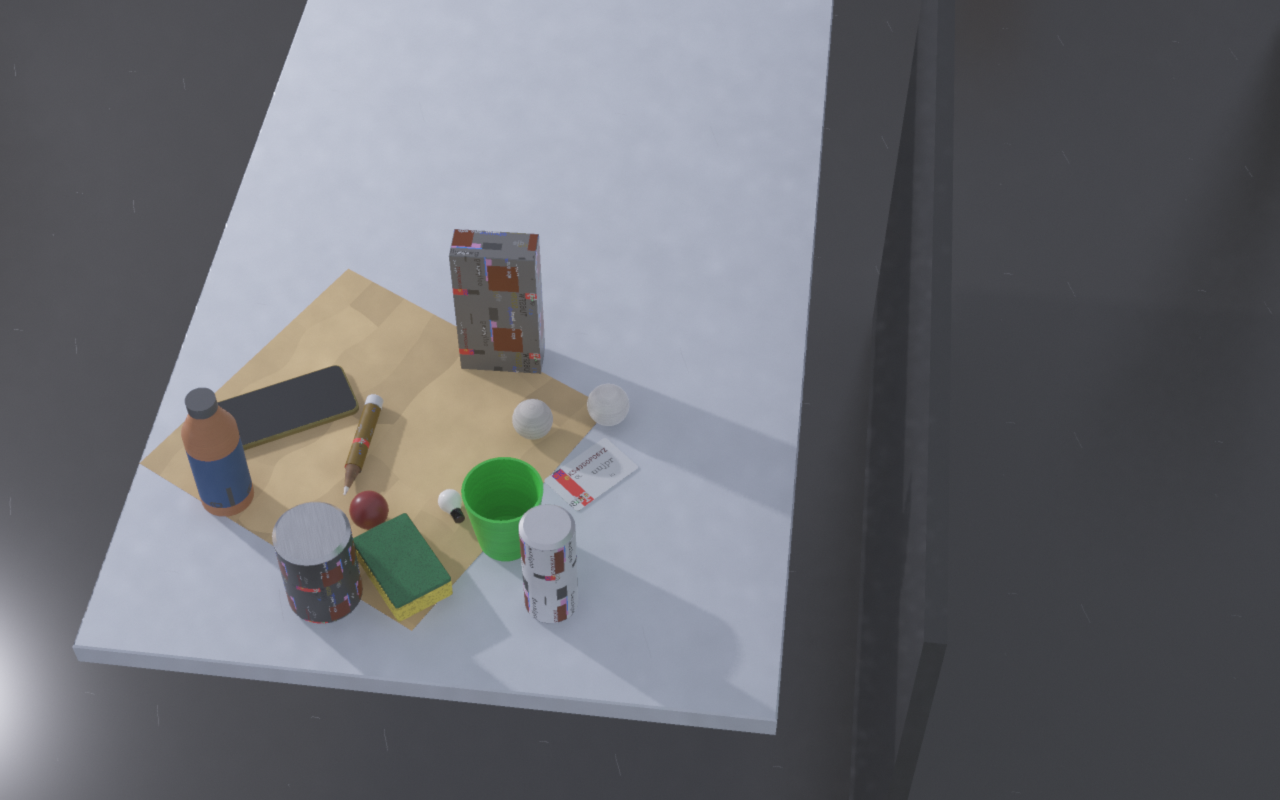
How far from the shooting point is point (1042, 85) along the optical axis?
326.8 centimetres

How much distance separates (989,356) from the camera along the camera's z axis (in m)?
2.864

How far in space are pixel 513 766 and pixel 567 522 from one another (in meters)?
0.797

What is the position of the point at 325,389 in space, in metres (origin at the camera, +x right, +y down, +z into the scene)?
(-0.339, -0.011, 1.974)

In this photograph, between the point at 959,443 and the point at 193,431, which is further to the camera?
the point at 959,443

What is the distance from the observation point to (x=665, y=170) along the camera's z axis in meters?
2.204

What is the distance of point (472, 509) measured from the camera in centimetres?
182.6

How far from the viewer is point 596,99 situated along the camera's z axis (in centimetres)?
228.4

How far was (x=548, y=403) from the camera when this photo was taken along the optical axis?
6.474 feet

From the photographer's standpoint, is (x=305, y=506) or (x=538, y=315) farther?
(x=538, y=315)

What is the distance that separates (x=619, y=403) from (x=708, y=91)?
548 millimetres

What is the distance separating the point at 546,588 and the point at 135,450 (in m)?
1.201

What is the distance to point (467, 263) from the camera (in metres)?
1.871

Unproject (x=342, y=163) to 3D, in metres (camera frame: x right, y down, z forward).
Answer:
(-0.359, -0.285, 2.209)

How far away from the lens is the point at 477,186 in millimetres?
2185

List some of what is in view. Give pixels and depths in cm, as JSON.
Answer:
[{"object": "box", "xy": [498, 300], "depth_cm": 191.1}, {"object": "bulb", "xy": [452, 504], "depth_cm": 186.3}]

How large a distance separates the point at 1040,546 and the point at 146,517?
52.20 inches

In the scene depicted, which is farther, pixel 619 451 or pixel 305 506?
pixel 619 451
